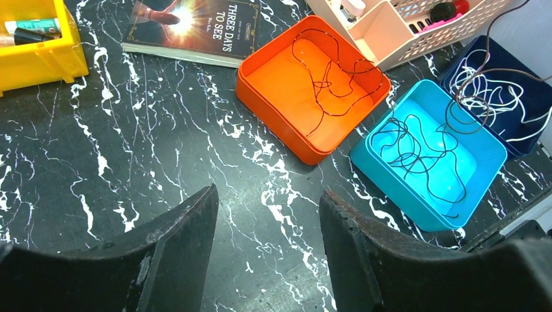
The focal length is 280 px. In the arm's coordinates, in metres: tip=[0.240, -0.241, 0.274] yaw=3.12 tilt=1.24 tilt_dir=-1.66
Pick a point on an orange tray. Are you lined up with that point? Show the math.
Orange tray: pixel (275, 91)
Where the gripper would land if lowered vertically: (231, 235)
Offset right in the image ≈ 0.059 m
Offset up in the image ≈ 0.231 m
Image right, in the arm's axes = (cos(yaw), sin(yaw)) = (cos(3.12), sin(3.12)) = (-1.000, 0.022)
Image up, in the arm's axes = (-sin(yaw), cos(yaw)) = (-0.022, -1.000)
Move = offset right × image right + offset up × image up = 0.059 × (-1.000, 0.022) + 0.231 × (-0.022, -1.000) = (-0.064, -0.230) m
Target = tip + move = (0.240, -0.241) + (-0.064, -0.230) = (0.176, -0.471) m
Length of the move = √((-0.064)² + (-0.230)²) = 0.239 m
Lined up (within 0.02 m)? 0.239 ≥ 0.02, so no
